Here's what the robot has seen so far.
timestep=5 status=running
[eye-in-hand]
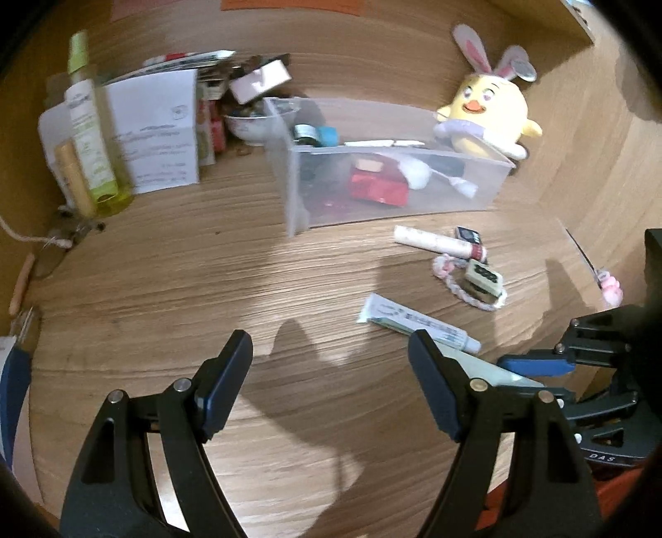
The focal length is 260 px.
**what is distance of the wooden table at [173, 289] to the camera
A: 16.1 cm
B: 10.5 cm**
A: 16.1 cm

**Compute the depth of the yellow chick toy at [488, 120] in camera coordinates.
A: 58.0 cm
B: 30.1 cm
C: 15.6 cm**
B: 30.1 cm

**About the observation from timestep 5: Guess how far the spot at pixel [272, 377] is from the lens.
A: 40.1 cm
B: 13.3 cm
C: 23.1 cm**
B: 13.3 cm

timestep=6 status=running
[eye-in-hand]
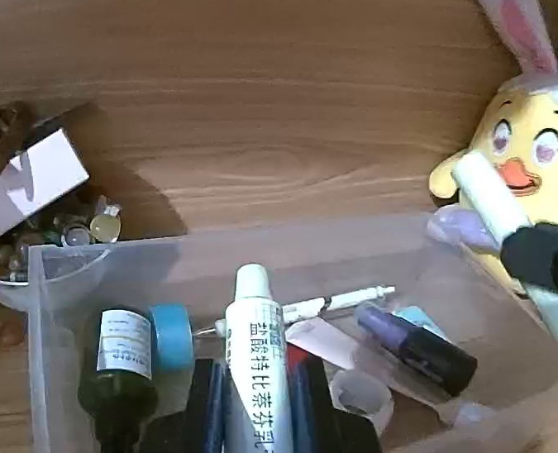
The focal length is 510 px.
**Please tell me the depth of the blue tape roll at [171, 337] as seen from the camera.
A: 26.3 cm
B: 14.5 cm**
A: 26.3 cm

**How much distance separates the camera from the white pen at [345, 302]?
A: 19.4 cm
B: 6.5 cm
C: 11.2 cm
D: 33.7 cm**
D: 33.7 cm

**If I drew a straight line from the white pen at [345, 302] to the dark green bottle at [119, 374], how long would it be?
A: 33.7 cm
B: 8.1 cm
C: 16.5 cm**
C: 16.5 cm

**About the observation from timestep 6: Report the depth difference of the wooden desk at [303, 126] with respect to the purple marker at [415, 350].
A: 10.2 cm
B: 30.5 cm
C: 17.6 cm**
A: 10.2 cm

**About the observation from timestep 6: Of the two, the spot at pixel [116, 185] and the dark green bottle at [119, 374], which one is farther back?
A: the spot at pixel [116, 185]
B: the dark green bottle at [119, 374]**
A: the spot at pixel [116, 185]

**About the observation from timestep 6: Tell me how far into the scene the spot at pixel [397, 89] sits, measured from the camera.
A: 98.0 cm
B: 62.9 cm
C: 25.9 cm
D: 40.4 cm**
D: 40.4 cm

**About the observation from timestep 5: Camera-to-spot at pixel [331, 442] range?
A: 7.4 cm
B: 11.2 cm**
B: 11.2 cm

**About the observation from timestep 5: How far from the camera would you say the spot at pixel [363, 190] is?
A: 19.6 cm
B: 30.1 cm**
A: 19.6 cm

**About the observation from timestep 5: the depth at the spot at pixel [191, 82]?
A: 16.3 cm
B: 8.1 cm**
A: 16.3 cm

